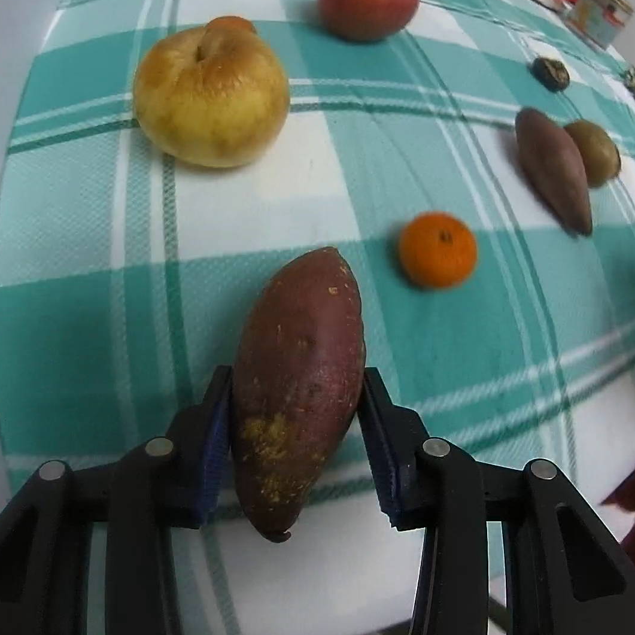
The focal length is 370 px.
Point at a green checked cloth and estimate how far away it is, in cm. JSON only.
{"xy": [90, 335], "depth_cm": 12.5}
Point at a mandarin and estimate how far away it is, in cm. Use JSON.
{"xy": [437, 248], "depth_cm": 13.5}
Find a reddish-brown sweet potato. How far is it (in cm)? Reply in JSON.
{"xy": [300, 365], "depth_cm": 9.0}
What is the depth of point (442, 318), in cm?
14.8
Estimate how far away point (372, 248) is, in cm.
15.5
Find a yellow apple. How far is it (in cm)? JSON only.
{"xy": [210, 96], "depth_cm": 11.8}
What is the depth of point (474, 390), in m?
0.14
